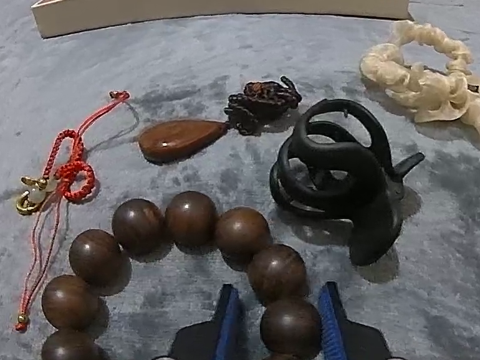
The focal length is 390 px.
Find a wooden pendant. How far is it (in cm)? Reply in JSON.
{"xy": [181, 139], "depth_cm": 16.5}
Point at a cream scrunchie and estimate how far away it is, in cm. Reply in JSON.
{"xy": [431, 80], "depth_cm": 16.4}
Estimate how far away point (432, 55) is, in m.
0.231
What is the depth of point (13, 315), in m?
0.113
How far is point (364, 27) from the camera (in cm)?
25.8
